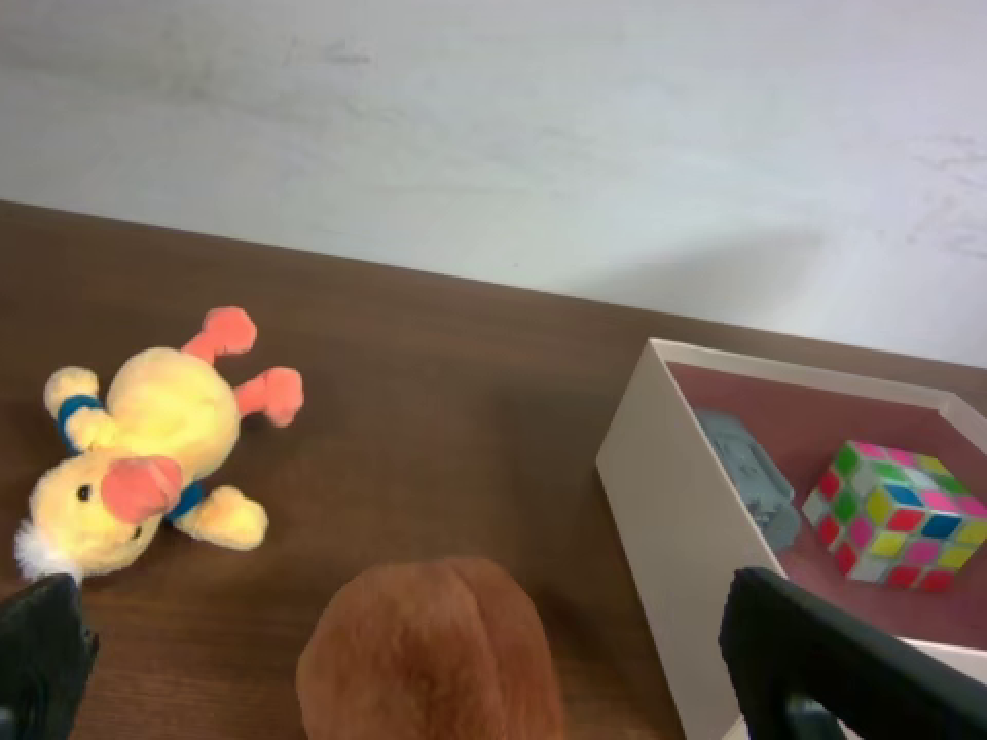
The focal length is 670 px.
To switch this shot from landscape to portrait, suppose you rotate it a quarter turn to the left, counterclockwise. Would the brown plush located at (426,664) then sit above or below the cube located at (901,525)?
below
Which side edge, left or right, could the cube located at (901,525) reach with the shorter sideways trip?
right
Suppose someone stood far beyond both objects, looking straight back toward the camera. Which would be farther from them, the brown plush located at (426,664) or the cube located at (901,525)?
the brown plush
